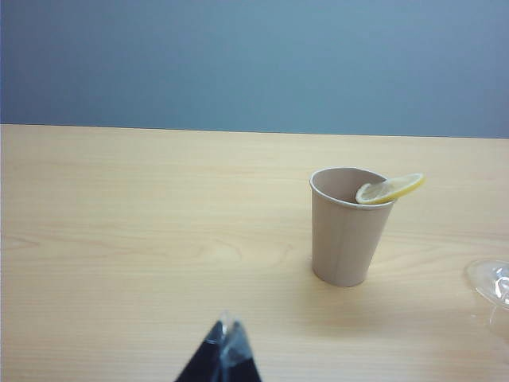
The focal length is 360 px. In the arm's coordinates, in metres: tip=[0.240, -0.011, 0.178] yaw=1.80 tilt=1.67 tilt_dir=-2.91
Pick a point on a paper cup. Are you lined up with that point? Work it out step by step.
Paper cup: at (347, 227)
Where the gripper would land, going straight down: below the image
Offset right in the image ~ 0.078 m
Offset up in the image ~ 0.189 m
Image right, in the arm's axes = (cos(yaw), sin(yaw)) = (cos(1.80), sin(1.80)) = (-0.227, 0.974)
Image up, in the arm's axes = (-sin(yaw), cos(yaw)) = (-0.974, -0.227)
Move = offset right * image right + offset up * image up = 0.078 * (-0.227, 0.974) + 0.189 * (-0.974, -0.227) = (-0.202, 0.033) m
New position = tip + move = (0.240, -0.011) + (-0.202, 0.033) = (0.038, 0.022) m
Distance to move = sqrt((-0.202)**2 + 0.033**2) = 0.205 m
Lined up (within 0.02 m)? 0.205 >= 0.02, so no
